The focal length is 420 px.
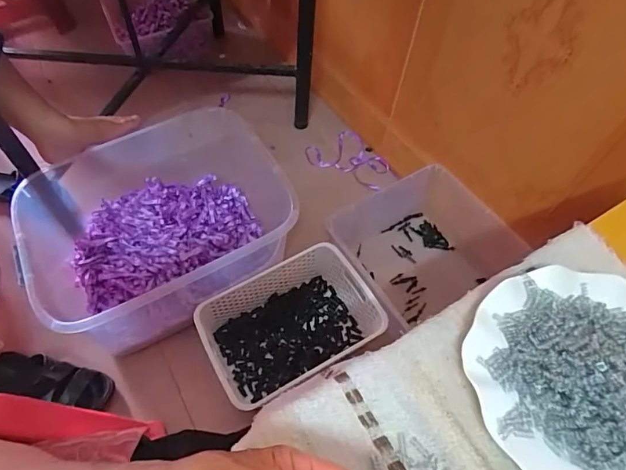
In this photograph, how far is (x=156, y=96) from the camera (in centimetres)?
107.7

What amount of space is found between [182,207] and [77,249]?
0.233 meters

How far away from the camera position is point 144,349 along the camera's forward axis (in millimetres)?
817

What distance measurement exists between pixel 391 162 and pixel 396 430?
80.9cm

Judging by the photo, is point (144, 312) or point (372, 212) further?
point (372, 212)

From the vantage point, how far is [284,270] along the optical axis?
2.756ft

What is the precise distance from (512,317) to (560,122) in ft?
1.506

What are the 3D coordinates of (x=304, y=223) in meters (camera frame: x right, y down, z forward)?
(-0.029, -0.031, 1.094)

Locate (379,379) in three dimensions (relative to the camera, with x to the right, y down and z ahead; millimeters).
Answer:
(50, 112, 349)

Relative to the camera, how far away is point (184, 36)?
1.066m

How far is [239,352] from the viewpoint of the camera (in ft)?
2.718

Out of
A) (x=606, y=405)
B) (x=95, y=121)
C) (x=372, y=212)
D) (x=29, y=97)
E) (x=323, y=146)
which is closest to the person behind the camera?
(x=606, y=405)

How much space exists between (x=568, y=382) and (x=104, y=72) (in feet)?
3.596

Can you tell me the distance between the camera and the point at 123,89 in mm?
1031

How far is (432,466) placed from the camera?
32.3 centimetres

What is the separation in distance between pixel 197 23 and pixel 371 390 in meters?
1.128

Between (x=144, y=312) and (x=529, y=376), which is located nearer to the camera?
(x=529, y=376)

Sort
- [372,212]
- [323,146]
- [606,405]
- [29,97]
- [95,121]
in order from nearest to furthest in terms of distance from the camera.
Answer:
[606,405] → [29,97] → [95,121] → [372,212] → [323,146]

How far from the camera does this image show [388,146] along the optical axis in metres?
1.069

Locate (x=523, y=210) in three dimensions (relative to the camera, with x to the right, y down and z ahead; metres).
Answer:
(0.371, -0.047, 0.818)

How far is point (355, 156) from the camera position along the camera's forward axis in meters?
1.092

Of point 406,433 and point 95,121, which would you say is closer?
point 406,433

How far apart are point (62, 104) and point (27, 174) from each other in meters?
0.539
